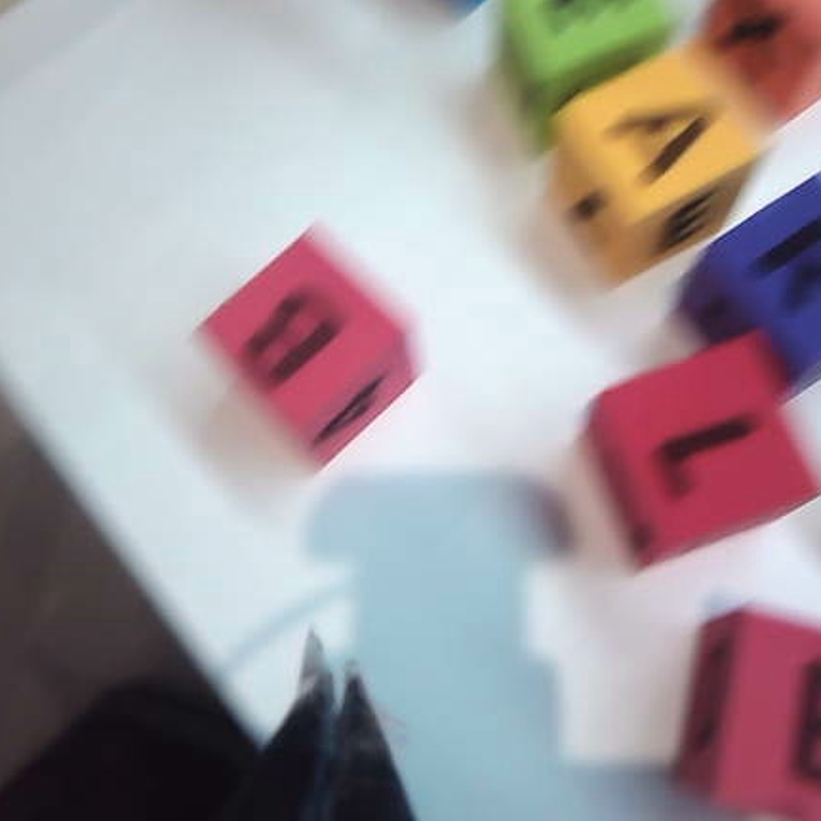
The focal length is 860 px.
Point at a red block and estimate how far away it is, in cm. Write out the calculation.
Pixel: (319, 349)
Edges: (256, 275), (377, 414)
Apparent span = √((377 − 256)² + (414 − 275)²) = 184 px
Real span ≈ 6.5 cm
Distance from the camera = focal length × real span ÷ apparent span = 860 × 6.5 ÷ 184 = 30.4 cm
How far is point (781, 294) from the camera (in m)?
0.269
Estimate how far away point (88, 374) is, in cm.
33.4
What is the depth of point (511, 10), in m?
0.316
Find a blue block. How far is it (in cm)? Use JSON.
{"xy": [800, 273], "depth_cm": 27.1}
